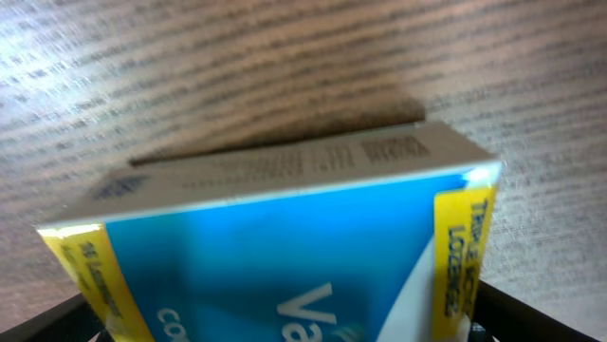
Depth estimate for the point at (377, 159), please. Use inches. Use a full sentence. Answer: From the viewpoint of this photo, the point at (377, 159) is 2.3 inches away.
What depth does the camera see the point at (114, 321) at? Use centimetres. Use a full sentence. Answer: The point at (114, 321) lies at roughly 6.4 centimetres from the camera.
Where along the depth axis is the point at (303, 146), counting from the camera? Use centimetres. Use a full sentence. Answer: Relative to the camera, the point at (303, 146) sits at a depth of 7.3 centimetres.
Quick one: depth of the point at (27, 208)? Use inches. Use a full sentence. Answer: The distance between the lens and the point at (27, 208) is 3.4 inches.
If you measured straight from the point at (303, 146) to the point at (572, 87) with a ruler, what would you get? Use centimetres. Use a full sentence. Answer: In the real scene, the point at (303, 146) and the point at (572, 87) are separated by 6.8 centimetres, point to point.
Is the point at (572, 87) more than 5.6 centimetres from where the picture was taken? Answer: yes
